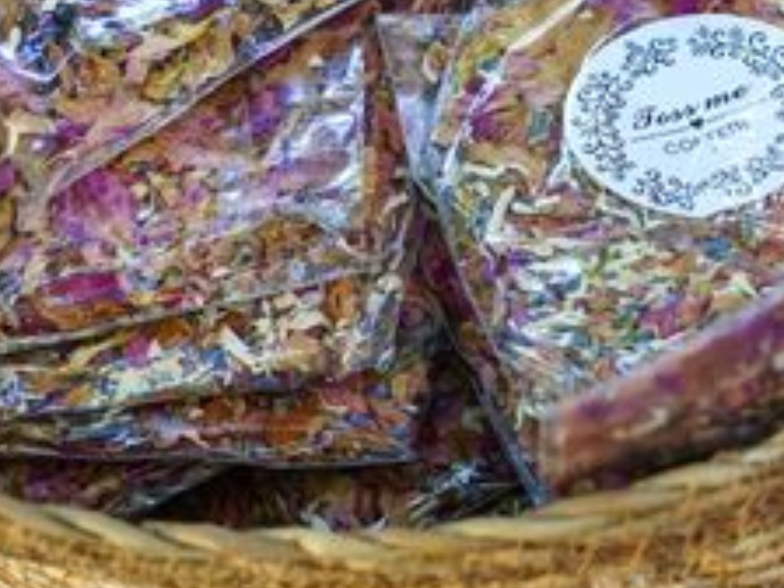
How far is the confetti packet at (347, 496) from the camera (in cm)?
60.4
